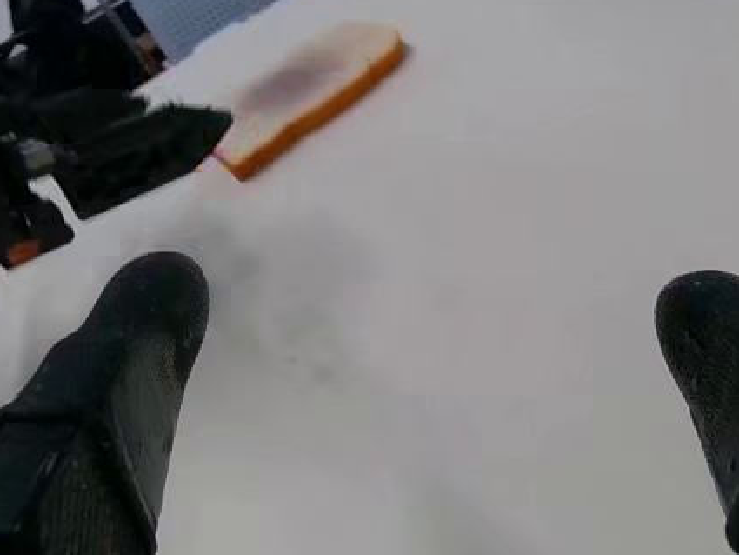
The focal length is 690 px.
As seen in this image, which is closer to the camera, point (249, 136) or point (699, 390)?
point (699, 390)

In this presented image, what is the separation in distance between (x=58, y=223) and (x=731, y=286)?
25.6 centimetres

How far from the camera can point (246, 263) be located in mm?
313

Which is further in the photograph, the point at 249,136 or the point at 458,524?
the point at 249,136

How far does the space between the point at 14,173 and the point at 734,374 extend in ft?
0.83

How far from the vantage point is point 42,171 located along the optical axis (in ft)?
0.84

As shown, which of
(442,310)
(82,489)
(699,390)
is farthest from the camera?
(442,310)

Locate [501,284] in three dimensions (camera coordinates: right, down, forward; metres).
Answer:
(0.045, 0.002, 0.237)

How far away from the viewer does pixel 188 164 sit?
0.30 m

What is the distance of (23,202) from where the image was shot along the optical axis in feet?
0.86

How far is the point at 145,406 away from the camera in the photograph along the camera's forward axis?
0.260ft

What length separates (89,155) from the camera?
0.27m

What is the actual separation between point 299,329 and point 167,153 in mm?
96

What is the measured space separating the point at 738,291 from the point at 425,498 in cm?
11.9

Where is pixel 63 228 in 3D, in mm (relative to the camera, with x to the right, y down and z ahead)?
(-126, -20, 281)

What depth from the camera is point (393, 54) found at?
1.354 feet

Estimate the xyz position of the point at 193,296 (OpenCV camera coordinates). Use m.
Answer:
(-0.025, 0.003, 0.098)

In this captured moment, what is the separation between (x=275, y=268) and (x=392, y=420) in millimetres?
110

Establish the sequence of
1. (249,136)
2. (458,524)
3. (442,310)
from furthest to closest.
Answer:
(249,136)
(442,310)
(458,524)

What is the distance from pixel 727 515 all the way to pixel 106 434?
73 mm

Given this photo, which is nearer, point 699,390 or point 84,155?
point 699,390

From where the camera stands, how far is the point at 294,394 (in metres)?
0.24

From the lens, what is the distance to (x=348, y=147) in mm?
362
